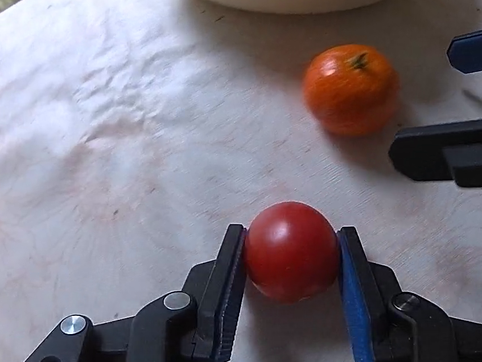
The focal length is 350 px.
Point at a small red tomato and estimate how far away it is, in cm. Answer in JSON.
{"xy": [292, 252], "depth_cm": 9.8}
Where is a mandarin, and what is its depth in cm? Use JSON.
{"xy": [350, 89], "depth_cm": 12.5}
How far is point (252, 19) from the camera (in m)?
0.180
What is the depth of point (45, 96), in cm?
15.7
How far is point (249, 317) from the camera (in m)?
0.111
